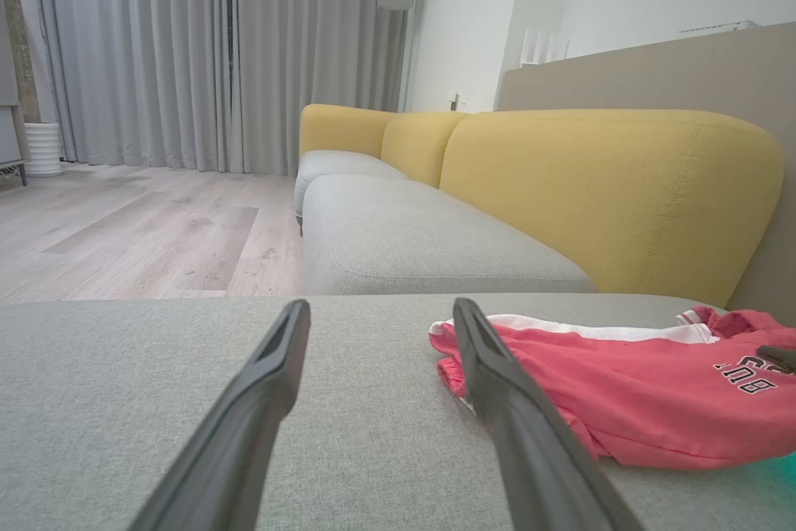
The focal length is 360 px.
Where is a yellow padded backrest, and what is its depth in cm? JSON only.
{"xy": [639, 189], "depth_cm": 68.9}
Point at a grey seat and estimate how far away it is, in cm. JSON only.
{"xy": [63, 389], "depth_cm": 24.2}
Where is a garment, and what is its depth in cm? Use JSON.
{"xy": [671, 400], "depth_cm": 21.9}
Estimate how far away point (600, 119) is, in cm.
83.5
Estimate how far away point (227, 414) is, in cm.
6.5
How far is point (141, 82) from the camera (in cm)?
293.3
